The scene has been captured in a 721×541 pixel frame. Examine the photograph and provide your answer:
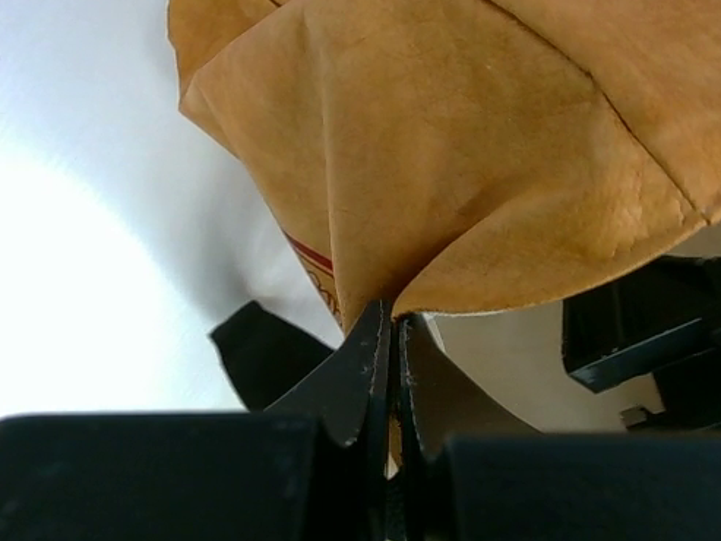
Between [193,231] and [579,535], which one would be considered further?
[193,231]

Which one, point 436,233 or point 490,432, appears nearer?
point 490,432

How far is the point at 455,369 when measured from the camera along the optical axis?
0.339ft

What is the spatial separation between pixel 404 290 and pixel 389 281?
0.01 metres

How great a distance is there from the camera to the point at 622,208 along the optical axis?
11.2 centimetres

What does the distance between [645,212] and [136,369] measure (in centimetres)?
30.7

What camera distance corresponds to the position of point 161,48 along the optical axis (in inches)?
11.10

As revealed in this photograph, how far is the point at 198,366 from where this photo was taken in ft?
1.21

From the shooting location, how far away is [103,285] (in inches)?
12.29

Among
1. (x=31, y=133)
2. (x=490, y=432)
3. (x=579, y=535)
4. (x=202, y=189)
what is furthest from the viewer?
(x=202, y=189)

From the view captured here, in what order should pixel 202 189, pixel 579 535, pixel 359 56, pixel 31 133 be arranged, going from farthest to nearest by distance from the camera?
1. pixel 202 189
2. pixel 31 133
3. pixel 359 56
4. pixel 579 535

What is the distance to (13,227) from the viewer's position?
27.6cm

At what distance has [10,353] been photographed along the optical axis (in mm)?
299

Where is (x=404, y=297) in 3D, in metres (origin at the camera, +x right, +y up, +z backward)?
(0.010, -0.006, -0.130)

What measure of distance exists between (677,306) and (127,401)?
0.981 ft

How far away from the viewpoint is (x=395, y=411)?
0.11m

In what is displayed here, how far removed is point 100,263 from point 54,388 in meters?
0.07

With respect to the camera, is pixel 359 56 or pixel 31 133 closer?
pixel 359 56

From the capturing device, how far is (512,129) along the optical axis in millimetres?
128

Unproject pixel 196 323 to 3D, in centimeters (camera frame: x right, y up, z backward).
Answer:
(-9.9, -3.2, -35.4)

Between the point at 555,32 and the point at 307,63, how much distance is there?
0.07 meters

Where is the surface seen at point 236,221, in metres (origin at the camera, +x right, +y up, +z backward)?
(-0.073, 0.029, -0.343)

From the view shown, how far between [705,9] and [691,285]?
10.5 centimetres
